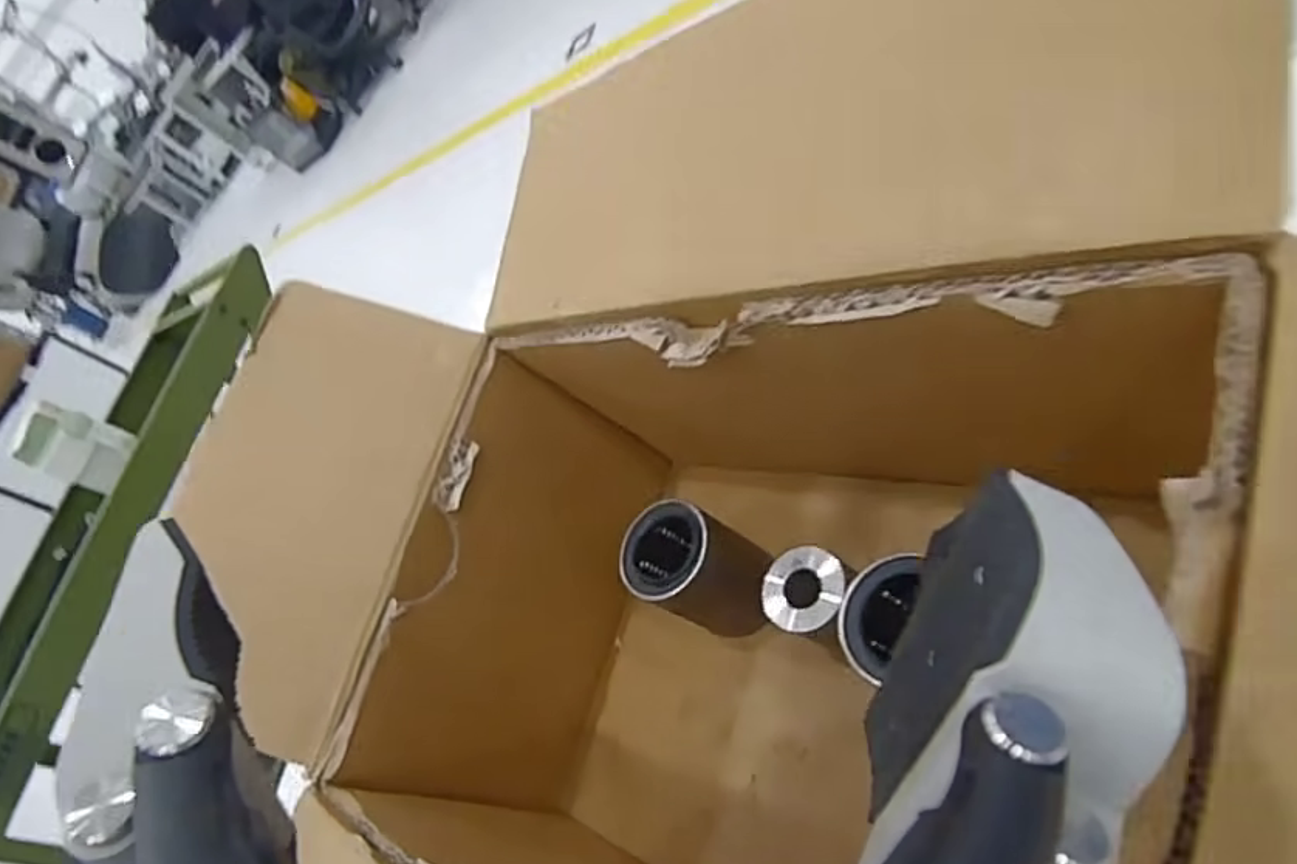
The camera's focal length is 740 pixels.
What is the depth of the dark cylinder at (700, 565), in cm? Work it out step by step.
True size ≈ 4.7 cm
Endpoints: (678, 615), (721, 522)
Size in pixels = √((721 − 678)² + (615 − 522)²) = 102 px
Distance from the camera = focal length × true size / size in pixels = 740 × 4.7 / 102 = 34.1 cm
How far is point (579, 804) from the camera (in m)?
0.41
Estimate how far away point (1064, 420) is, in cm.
24.4
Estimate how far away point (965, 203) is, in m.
0.20
